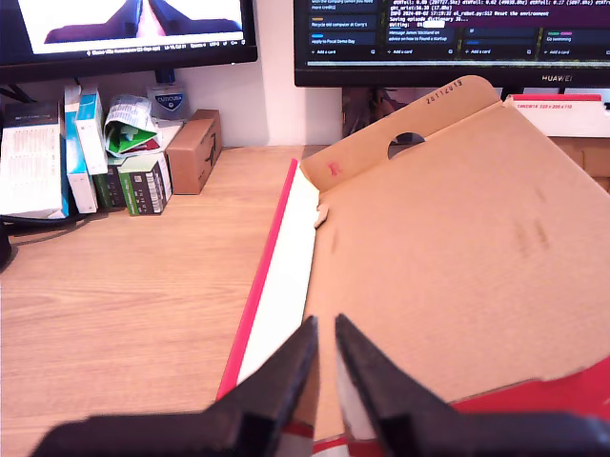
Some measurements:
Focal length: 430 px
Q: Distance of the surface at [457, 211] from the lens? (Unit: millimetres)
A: 292 millimetres.
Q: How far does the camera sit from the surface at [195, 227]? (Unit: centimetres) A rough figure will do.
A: 43 centimetres.
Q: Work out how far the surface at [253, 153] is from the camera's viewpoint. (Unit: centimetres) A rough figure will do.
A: 59 centimetres.
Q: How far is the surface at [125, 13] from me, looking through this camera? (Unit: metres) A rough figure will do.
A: 0.44 metres.
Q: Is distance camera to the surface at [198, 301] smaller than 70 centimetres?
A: Yes.
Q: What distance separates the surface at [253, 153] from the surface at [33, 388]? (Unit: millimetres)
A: 398 millimetres.
